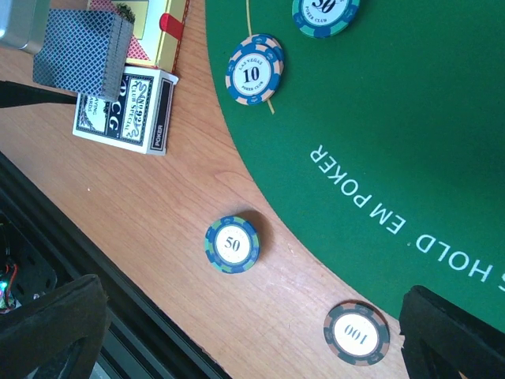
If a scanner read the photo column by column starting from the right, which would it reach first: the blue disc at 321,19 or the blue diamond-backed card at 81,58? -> the blue disc
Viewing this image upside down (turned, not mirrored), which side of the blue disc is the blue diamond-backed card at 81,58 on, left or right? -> right
